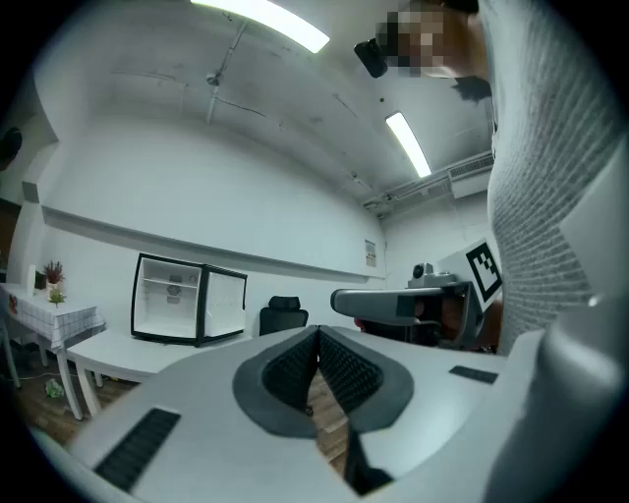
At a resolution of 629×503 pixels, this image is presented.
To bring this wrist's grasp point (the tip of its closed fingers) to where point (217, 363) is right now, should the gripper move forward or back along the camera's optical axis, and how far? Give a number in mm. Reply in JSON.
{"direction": "back", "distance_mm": 48}

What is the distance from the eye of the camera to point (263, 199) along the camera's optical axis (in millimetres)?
1716

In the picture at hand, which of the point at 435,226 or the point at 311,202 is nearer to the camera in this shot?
the point at 311,202

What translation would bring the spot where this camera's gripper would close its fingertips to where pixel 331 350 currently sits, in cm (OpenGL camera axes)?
(0.3, -1.5, 1.8)

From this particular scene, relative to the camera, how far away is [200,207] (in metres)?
1.246

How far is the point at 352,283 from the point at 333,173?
200.0 centimetres

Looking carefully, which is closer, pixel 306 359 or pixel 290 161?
pixel 306 359

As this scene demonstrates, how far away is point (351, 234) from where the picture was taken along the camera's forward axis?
269.3 cm

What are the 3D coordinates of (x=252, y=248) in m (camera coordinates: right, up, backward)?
(-0.682, 0.043, -1.535)

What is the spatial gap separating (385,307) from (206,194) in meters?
1.808

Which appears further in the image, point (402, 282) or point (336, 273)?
point (402, 282)

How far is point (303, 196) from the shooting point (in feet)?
6.982

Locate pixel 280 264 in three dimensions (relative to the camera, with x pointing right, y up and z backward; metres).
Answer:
(-0.426, -0.158, -1.798)

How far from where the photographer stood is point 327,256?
2214mm

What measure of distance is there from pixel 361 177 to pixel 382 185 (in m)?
0.748

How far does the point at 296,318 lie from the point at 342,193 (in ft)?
7.917

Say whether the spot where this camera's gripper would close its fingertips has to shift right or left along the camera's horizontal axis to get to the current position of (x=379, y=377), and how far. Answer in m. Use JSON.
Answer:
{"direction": "right", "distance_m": 0.022}

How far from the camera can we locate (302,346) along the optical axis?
0.296 feet

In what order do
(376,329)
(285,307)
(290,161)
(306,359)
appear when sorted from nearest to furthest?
(306,359)
(376,329)
(285,307)
(290,161)

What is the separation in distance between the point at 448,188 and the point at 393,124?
222.6 cm

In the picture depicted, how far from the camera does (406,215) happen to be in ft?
10.492

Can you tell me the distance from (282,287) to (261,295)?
0.272 metres

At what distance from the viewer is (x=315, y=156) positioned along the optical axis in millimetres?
2124

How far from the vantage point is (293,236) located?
1.897 meters

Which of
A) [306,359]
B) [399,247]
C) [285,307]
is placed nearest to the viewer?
[306,359]

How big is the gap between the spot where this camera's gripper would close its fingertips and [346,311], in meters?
0.033

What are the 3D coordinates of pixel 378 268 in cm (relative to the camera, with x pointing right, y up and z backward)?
(139.8, -36.8, -310.0)
